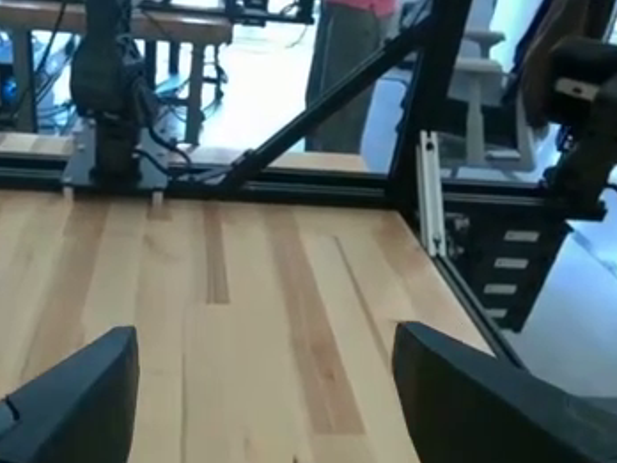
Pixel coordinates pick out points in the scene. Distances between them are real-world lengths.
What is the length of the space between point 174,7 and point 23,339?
1.777 meters

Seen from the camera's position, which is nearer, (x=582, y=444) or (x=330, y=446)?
(x=582, y=444)

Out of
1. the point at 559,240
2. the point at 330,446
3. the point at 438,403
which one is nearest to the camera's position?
the point at 438,403

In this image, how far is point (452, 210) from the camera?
0.796 metres

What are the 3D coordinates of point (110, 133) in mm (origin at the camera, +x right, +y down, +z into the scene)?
(-234, -116, 654)

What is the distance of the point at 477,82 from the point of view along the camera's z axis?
86.11 inches

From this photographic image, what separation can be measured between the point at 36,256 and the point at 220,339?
217 millimetres

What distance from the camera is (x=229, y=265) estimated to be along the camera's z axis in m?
0.589

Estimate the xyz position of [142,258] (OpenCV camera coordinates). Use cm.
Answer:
(-17.2, 2.7, 57.4)

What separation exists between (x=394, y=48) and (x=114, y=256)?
0.390m

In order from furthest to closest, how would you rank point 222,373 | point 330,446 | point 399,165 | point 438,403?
point 399,165, point 222,373, point 330,446, point 438,403

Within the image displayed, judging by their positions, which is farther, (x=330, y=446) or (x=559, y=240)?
(x=559, y=240)

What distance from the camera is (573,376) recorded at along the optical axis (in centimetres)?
200.6

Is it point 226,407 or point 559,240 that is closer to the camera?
point 226,407

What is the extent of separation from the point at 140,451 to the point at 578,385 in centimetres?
189.2

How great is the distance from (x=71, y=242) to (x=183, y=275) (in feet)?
0.431

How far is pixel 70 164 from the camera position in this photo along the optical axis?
0.681m

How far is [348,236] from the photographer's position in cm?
68.9

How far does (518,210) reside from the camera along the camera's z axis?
81.1 cm

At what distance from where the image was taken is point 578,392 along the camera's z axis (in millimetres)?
1935

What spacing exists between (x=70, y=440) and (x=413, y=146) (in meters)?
0.701

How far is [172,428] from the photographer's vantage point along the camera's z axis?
15.35 inches

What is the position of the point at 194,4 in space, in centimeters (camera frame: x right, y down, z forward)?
(-41.7, -81.8, 205.2)
